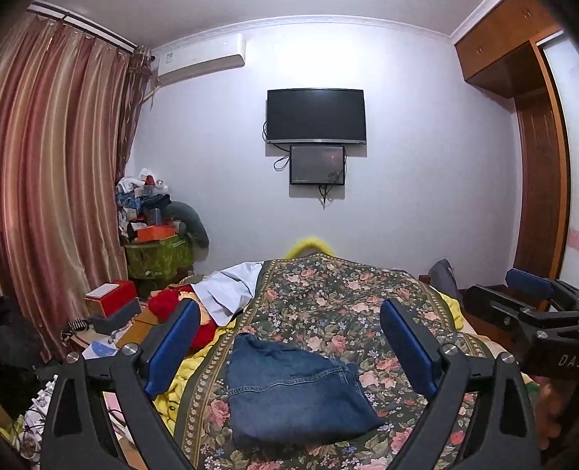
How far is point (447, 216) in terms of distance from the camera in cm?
165.5

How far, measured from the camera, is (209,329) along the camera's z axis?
2.246 feet

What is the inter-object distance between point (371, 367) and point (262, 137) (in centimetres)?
168.2

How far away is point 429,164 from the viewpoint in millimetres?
1591

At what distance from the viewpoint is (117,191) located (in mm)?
1578

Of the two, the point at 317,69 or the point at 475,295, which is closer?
the point at 475,295

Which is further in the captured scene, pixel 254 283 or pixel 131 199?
pixel 131 199

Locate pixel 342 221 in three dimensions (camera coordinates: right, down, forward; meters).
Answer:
(0.414, -0.102, 1.776)

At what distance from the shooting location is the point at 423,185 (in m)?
1.633

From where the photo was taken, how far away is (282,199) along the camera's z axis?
1.790m

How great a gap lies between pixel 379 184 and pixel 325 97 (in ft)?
2.568

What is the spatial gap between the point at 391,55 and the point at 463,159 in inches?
43.39

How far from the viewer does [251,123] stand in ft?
5.532

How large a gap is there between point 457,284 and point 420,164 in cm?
117.3

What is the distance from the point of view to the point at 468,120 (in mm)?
1448

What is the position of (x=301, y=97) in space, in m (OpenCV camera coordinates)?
(0.091, -1.040, 1.548)

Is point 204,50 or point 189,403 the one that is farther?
point 204,50
